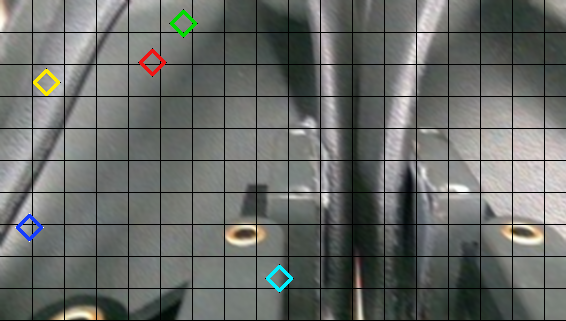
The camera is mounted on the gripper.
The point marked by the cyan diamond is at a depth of 2.5 in.
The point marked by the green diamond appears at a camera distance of 7.0 in.
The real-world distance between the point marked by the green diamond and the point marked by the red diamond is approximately 0.7 in.
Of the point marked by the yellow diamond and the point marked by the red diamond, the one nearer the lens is the point marked by the yellow diamond.
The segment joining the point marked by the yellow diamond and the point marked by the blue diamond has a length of 2.6 in.
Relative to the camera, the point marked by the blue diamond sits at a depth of 6.2 in.
